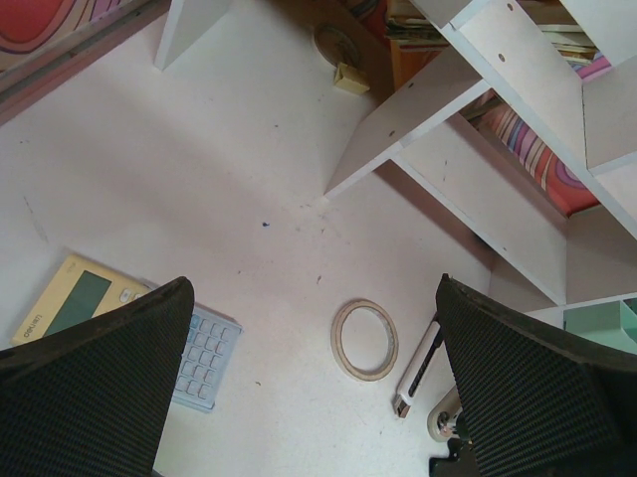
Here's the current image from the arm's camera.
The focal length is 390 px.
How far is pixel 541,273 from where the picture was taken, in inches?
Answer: Roughly 19 inches.
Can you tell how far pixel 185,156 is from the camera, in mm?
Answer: Roughly 415 millimetres.
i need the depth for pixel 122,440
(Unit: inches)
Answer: Roughly 4 inches.
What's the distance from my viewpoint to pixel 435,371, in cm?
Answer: Roughly 51 centimetres.
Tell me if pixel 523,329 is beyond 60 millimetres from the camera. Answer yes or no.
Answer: Yes.
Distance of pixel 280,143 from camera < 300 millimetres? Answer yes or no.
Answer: No.
